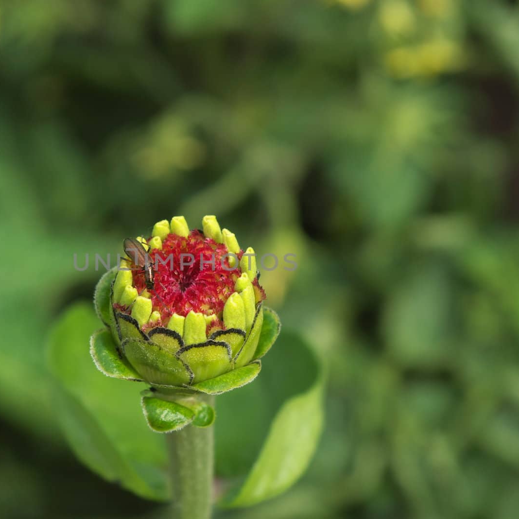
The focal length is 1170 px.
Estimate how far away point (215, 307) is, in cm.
10.8
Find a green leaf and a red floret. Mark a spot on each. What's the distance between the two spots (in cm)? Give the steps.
Green leaf: at (104, 412), depth: about 14.1 cm
Red floret: at (189, 276), depth: about 10.9 cm
Difference across the image: about 2.0 cm
Depth difference = 14.1 - 10.9 = 3.2 cm
Distance = sqrt(difference across the image^2 + depth difference^2) = sqrt(2.0^2 + 3.2^2) = 3.8 cm
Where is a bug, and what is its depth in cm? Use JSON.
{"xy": [140, 260], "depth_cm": 10.9}
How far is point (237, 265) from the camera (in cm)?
11.1
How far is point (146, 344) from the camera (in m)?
0.105
